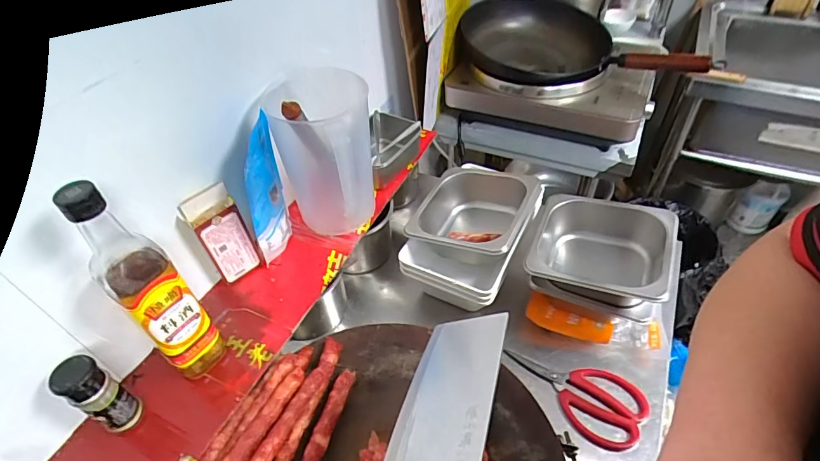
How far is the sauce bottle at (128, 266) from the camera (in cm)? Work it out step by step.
Endpoints: (59, 187), (216, 362)
Real size ≈ 23.8 cm
Size in pixels = sqrt((216 - 59)^2 + (362 - 187)^2) = 235 px
Focal length ≈ 450 px
Depth = focal length * real size / size in pixels = 450 * 23.8 / 235 = 45.6 cm
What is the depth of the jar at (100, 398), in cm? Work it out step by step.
Endpoints: (56, 366), (139, 420)
Real size ≈ 10.1 cm
Size in pixels = sqrt((139 - 56)^2 + (420 - 366)^2) = 99 px
Depth = focal length * real size / size in pixels = 450 * 10.1 / 99 = 45.9 cm
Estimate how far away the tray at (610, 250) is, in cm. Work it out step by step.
Endpoints: (533, 239), (672, 262)
Real size ≈ 19.5 cm
Size in pixels = sqrt((672 - 533)^2 + (262 - 239)^2) = 141 px
Depth = focal length * real size / size in pixels = 450 * 19.5 / 141 = 62.2 cm
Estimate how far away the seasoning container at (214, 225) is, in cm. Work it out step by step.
Endpoints: (197, 192), (244, 275)
Real size ≈ 12.6 cm
Size in pixels = sqrt((244 - 197)^2 + (275 - 192)^2) = 95 px
Depth = focal length * real size / size in pixels = 450 * 12.6 / 95 = 59.7 cm
